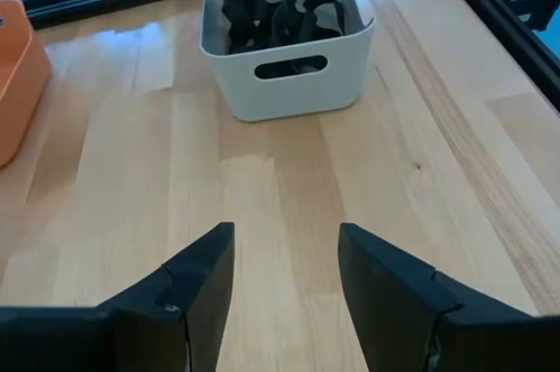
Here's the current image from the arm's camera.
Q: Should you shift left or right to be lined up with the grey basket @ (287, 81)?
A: right
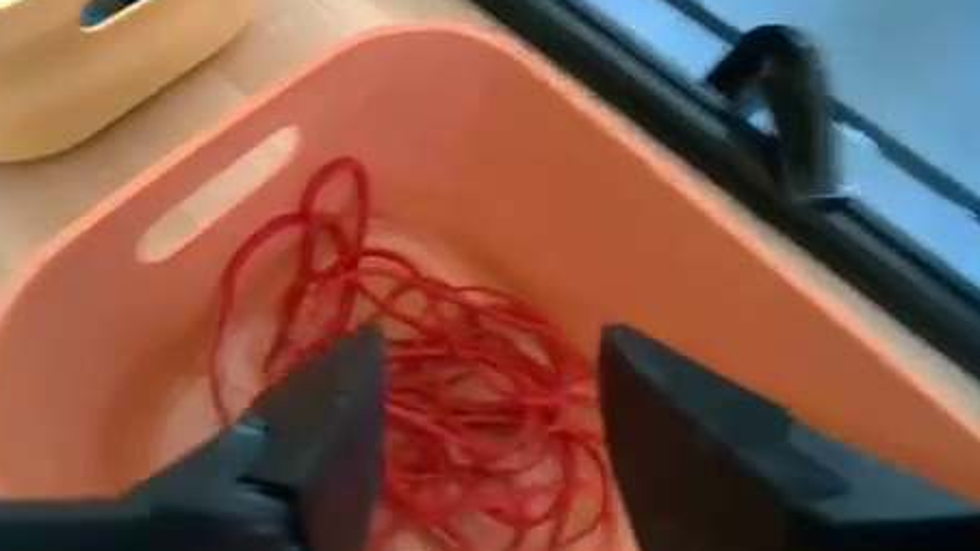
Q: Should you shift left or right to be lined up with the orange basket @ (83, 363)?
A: left
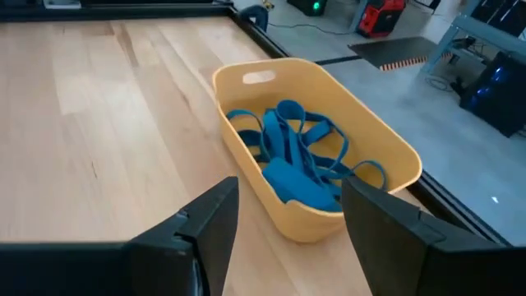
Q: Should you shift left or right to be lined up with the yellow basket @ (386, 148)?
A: right
